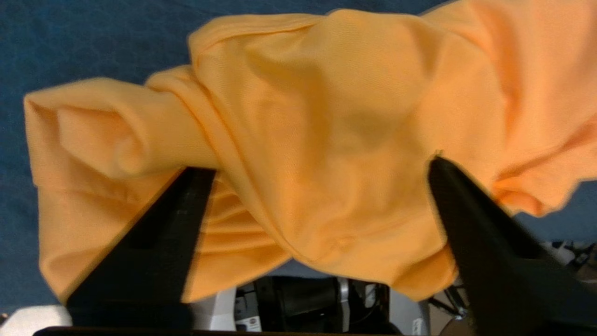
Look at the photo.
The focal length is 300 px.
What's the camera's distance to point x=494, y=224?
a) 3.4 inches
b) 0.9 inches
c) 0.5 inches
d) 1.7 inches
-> a) 3.4 inches
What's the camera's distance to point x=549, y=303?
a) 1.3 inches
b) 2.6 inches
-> b) 2.6 inches
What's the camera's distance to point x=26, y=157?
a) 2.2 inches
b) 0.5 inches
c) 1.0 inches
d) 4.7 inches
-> d) 4.7 inches
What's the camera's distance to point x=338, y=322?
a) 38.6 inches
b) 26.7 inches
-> b) 26.7 inches
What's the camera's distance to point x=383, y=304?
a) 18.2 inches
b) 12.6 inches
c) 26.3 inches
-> c) 26.3 inches
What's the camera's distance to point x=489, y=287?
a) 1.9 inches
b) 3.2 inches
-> b) 3.2 inches
